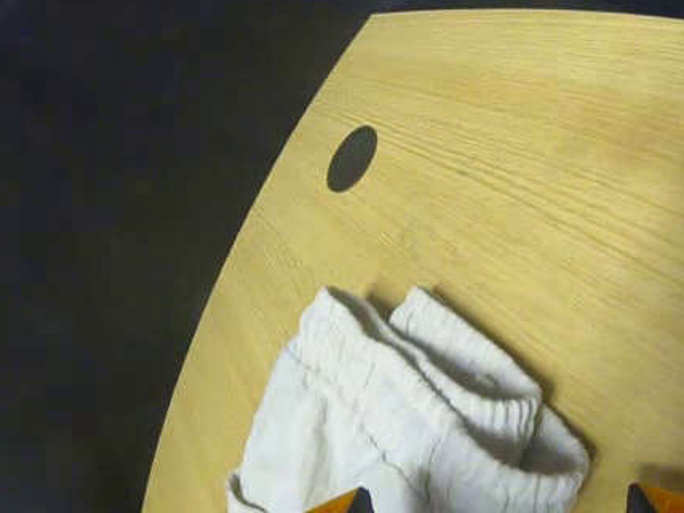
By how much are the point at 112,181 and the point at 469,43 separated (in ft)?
0.91

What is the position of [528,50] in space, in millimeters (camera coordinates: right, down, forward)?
(96, -134, 251)

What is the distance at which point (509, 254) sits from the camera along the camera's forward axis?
0.689 ft

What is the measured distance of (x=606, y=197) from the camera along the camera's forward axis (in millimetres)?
181

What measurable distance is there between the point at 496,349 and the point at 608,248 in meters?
0.06

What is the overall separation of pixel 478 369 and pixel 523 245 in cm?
6.4

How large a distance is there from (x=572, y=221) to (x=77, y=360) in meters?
0.41

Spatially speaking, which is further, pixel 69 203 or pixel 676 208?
pixel 69 203

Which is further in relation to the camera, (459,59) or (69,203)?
(69,203)

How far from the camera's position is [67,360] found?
398mm

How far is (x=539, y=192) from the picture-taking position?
0.685 feet

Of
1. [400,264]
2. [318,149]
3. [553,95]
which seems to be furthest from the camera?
[318,149]

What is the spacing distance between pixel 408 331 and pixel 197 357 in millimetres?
291

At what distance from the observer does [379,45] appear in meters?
0.39

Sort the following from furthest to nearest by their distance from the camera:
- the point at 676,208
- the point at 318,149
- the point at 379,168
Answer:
1. the point at 318,149
2. the point at 379,168
3. the point at 676,208

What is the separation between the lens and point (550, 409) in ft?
0.52

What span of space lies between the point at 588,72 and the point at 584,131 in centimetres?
4.1

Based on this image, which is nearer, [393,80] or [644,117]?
[644,117]

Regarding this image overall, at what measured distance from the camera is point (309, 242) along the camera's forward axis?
35.1 centimetres

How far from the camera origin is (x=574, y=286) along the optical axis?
0.18 metres

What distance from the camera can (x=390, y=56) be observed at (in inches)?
14.38

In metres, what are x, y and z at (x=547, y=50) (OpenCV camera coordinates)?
(0.103, -0.129, 0.239)

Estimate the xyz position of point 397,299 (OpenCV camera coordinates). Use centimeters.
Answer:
(2.8, 2.5, 25.7)
